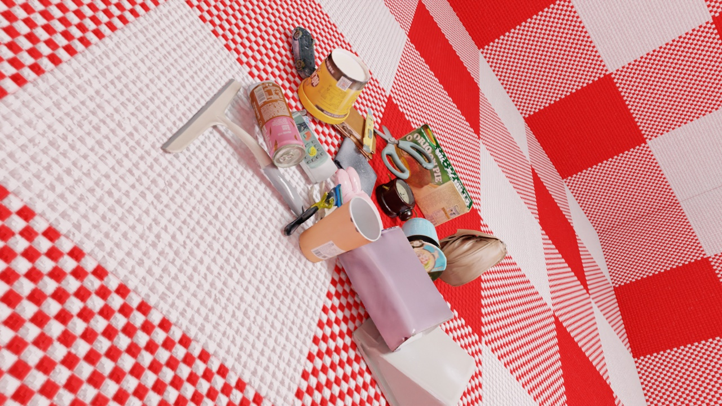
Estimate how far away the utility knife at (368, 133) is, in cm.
117.6
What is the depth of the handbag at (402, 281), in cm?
91.0
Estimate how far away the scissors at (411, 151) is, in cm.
120.7
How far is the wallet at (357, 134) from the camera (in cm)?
117.2
